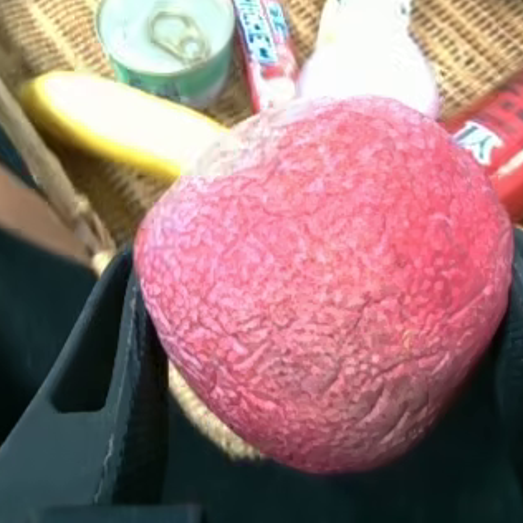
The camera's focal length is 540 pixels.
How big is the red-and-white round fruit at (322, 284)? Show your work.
Actual size ≈ 6.2 cm
Edges: (205, 402), (458, 149)
Size in the image = √((458 - 205)² + (402 - 149)²) = 358 px
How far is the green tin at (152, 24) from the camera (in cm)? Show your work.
Actual size ≈ 6.3 cm
Edges: (98, 6), (230, 50)
Size in the image = √((230 - 98)² + (50 - 6)²) = 139 px
Distance = focal length · actual size / size in the image = 540 · 6.3 / 139 = 24.5 cm
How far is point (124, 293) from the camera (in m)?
0.10
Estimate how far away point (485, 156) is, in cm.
20.9
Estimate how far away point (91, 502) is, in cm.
6.7
